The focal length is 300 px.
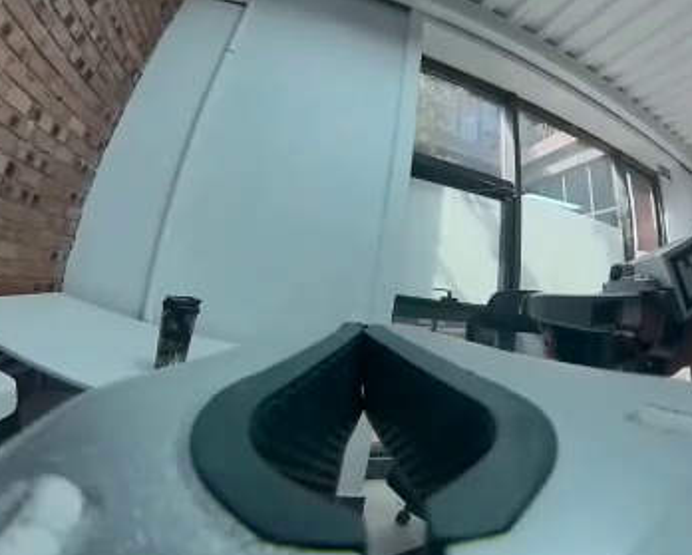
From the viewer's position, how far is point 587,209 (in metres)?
2.13

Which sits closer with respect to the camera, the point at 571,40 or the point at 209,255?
the point at 209,255

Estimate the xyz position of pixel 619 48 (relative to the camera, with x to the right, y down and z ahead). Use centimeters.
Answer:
(212.7, -153.7, 130.8)

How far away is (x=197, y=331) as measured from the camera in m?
1.16

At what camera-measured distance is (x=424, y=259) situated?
173.8 cm

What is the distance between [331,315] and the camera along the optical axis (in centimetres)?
127.7

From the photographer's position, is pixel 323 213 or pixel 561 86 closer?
pixel 323 213

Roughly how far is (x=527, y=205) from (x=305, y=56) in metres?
1.81

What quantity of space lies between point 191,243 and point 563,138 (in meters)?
2.88

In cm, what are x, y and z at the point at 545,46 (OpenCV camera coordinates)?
(148.0, -154.8, 145.8)

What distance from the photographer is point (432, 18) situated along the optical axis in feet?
4.40

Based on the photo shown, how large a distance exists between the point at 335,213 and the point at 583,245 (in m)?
2.17

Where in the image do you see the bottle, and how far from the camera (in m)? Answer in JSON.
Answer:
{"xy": [177, 333], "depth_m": 0.665}

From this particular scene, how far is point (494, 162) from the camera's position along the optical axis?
185.8 centimetres

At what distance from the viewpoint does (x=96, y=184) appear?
1019mm

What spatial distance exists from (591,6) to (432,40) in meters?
1.18

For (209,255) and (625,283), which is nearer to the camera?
(625,283)

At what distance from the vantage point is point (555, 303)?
23.3cm
